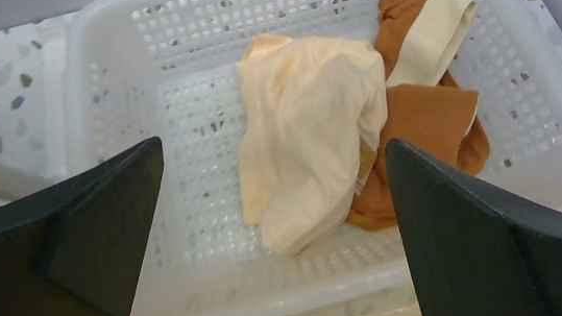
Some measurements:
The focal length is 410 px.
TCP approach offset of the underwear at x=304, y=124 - 10 centimeters
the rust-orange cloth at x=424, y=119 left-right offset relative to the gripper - Right: 12 centimeters
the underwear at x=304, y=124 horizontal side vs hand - Right
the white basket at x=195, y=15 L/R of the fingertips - Left
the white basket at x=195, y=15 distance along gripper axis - 21 centimeters
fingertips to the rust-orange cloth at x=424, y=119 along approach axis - 11 centimeters
